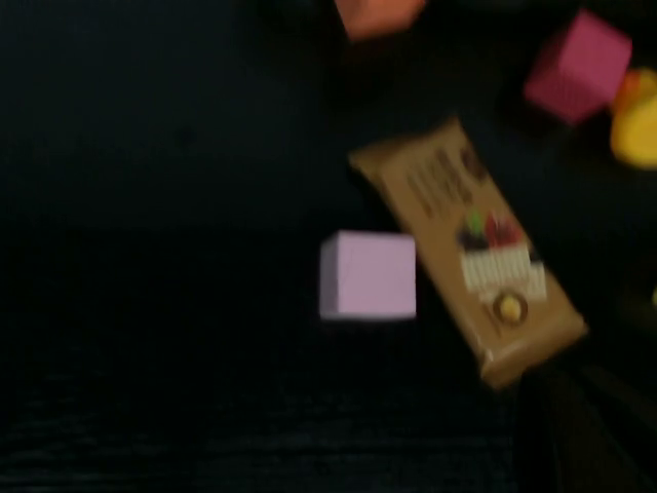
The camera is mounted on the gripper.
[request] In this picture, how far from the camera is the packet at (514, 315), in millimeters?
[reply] Looks like 302 mm.
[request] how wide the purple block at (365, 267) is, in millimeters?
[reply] Approximately 45 mm.
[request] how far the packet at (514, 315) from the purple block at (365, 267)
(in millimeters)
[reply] Just about 83 mm.
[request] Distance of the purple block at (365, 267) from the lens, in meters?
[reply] Looks like 0.274 m.
